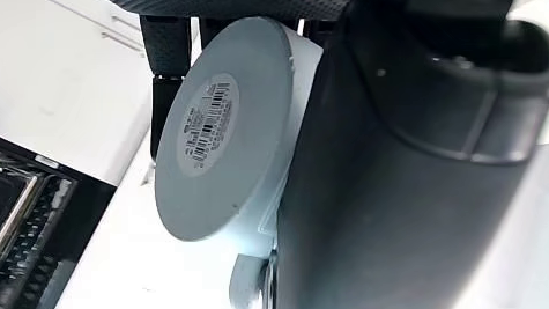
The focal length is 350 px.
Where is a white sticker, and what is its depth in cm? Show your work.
Location: (209, 118)
Opposite edges: (188, 174), (228, 75)
Apparent size = sqrt((228 - 188)**2 + (174 - 75)**2) = 107 px
Physical size ~ 2.9 cm
Depth = focal length * physical size / apparent size = 350 * 2.9 / 107 = 9.5 cm
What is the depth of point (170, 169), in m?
0.103
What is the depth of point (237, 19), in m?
0.103
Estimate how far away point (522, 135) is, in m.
0.043
